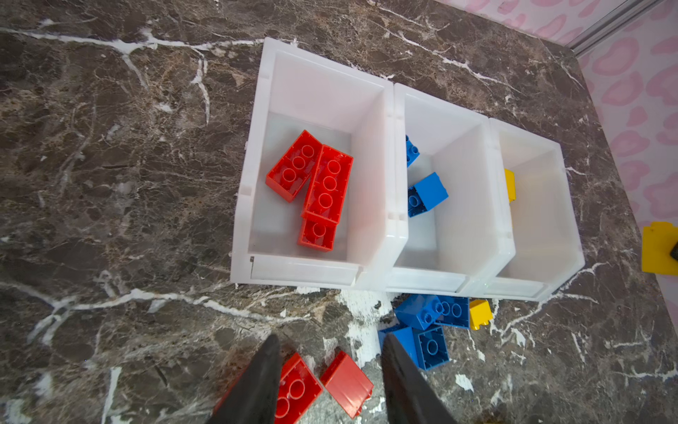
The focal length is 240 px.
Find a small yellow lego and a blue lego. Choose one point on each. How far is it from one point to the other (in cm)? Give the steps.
Small yellow lego: pixel (481, 312), depth ≈ 27.9 cm
Blue lego: pixel (427, 193), depth ≈ 26.8 cm
Gap in the image plane ≈ 14.6 cm
Depth gap = 27.9 - 26.8 = 1.1 cm
Straight-line distance = √(gap in the image plane² + depth gap²) = √(14.6² + 1.1²) = 14.6 cm
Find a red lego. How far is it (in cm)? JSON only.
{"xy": [344, 380], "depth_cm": 21.3}
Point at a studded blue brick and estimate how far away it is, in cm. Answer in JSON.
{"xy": [455, 305], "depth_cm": 26.4}
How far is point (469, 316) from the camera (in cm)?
27.6
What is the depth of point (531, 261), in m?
0.301
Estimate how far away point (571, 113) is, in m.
0.488
